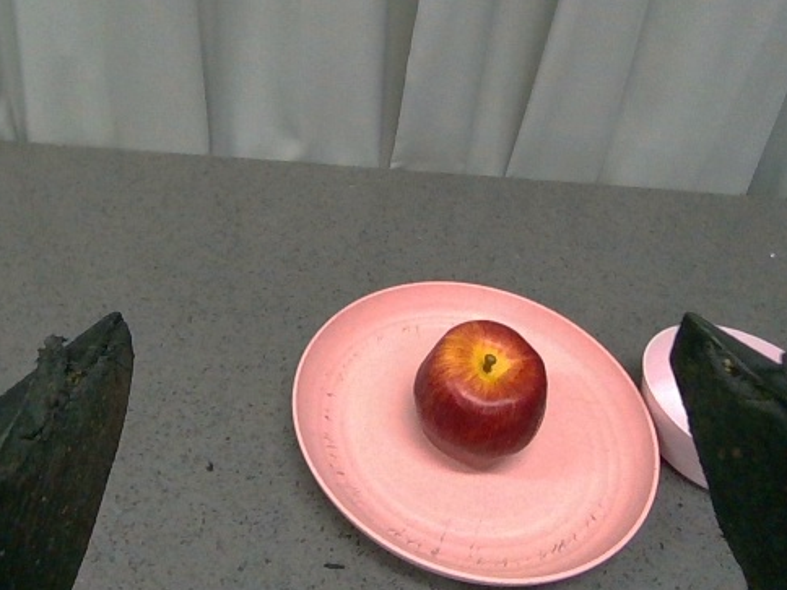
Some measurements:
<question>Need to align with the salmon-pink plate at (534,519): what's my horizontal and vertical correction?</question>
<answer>right by 10.5 centimetres, then down by 27.2 centimetres</answer>
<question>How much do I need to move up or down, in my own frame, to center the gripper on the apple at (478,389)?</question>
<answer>down by 20.3 centimetres</answer>
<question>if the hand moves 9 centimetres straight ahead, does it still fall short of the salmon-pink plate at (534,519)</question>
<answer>yes</answer>
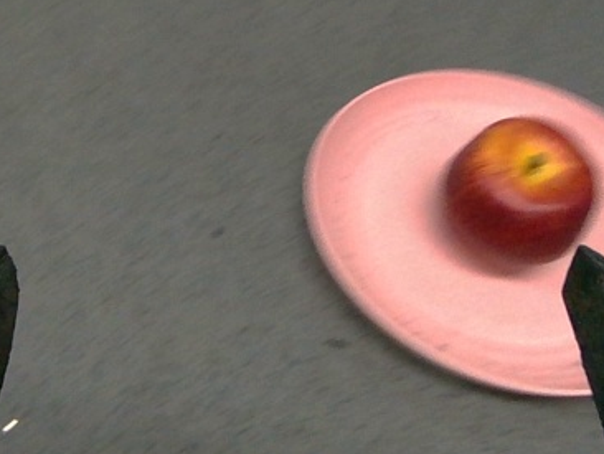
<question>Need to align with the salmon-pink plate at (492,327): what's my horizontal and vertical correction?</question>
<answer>right by 13.7 centimetres, then down by 19.5 centimetres</answer>
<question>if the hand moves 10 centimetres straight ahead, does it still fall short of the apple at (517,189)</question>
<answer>yes</answer>
